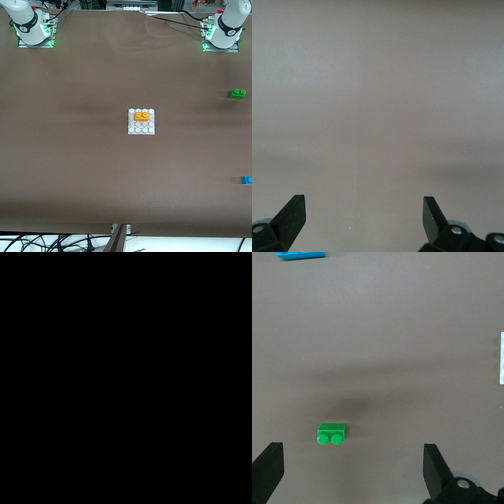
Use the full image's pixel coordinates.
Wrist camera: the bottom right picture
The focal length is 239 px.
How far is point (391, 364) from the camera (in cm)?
56.6
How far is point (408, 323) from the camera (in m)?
0.547
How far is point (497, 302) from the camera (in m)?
0.541
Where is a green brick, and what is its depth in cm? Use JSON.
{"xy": [331, 434], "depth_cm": 55.2}
